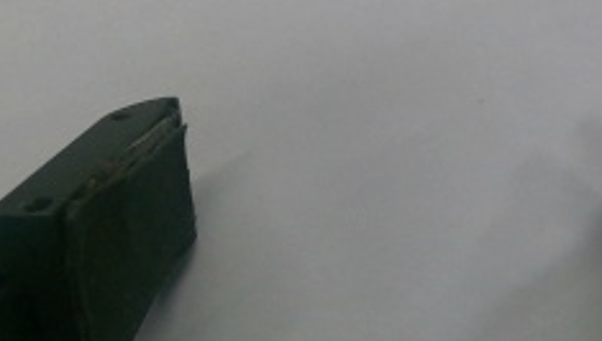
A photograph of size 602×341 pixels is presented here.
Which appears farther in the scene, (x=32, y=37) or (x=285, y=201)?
(x=32, y=37)

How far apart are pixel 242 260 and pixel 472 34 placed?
7.3 cm

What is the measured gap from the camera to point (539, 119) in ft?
0.365

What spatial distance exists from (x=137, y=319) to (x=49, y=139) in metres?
0.056

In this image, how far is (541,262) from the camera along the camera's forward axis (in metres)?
0.096

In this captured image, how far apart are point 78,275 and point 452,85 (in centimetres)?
8.3

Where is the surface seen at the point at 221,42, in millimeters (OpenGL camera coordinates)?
(-18, 29, -129)

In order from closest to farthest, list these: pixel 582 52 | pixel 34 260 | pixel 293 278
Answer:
pixel 34 260, pixel 293 278, pixel 582 52

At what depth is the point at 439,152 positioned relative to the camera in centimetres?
10.9

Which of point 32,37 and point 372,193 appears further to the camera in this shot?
point 32,37

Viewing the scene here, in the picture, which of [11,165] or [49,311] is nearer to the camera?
[49,311]

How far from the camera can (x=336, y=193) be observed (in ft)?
0.350

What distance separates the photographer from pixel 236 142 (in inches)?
4.51

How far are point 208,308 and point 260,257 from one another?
0.012 metres

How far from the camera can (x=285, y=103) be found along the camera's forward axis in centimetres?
11.8

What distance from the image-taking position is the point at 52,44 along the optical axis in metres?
0.133

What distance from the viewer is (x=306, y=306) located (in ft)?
0.315

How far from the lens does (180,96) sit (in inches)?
4.80

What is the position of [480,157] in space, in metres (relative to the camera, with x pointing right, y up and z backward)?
(0.036, 0.003, -0.108)

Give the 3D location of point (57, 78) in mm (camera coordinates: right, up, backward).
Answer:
(-52, 20, -127)

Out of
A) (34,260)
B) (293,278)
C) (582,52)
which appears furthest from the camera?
(582,52)

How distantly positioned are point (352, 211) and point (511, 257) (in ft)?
0.099
